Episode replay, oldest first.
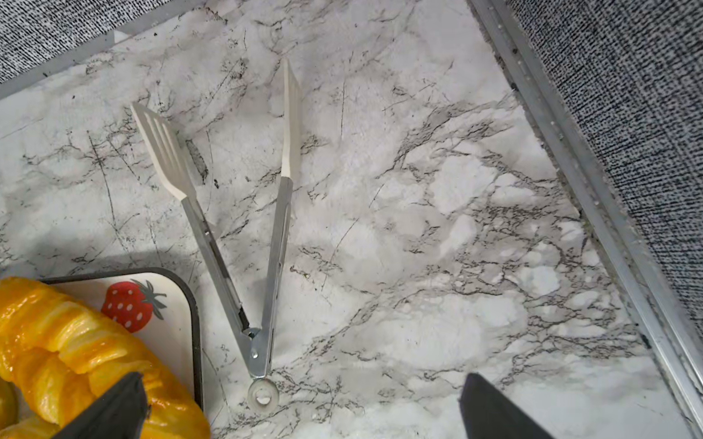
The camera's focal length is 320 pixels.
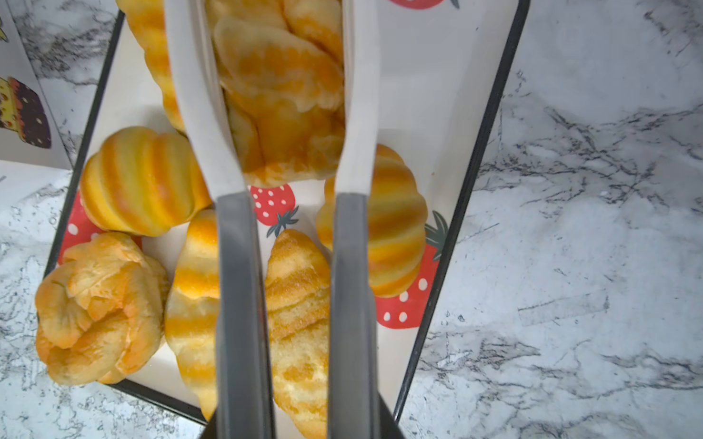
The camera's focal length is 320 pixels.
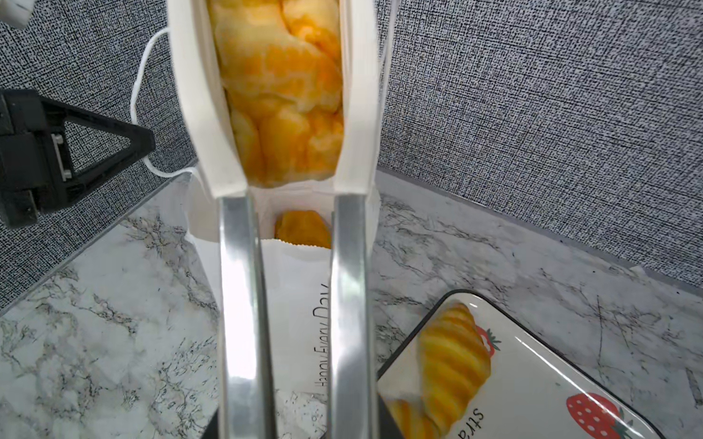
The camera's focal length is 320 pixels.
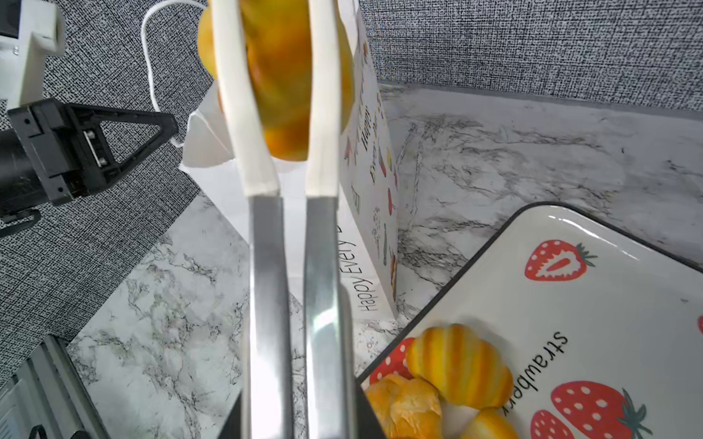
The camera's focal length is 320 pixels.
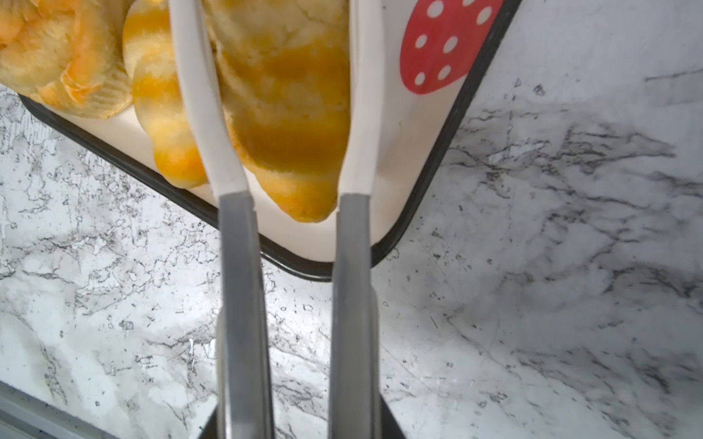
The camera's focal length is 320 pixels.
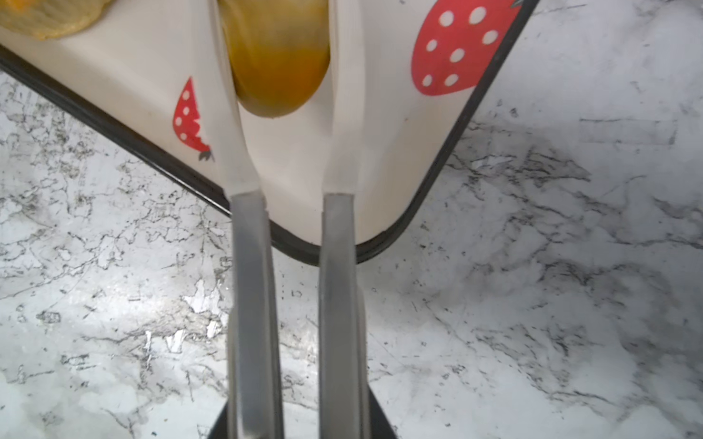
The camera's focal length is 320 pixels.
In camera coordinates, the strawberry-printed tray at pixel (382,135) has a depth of 166 millimetres.
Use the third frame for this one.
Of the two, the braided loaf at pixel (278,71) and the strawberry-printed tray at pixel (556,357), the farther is the strawberry-printed tray.
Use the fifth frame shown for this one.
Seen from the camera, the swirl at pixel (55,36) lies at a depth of 134 millimetres.
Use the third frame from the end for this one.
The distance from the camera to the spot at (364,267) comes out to 292 millimetres.
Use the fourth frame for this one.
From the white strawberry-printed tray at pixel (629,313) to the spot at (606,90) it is 319 millimetres.
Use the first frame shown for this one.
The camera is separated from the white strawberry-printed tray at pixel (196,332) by 255 millimetres.
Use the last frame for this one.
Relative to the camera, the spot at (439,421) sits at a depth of 187 millimetres.
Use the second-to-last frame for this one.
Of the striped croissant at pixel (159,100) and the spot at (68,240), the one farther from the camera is the spot at (68,240).
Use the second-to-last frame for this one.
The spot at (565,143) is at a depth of 156 millimetres.
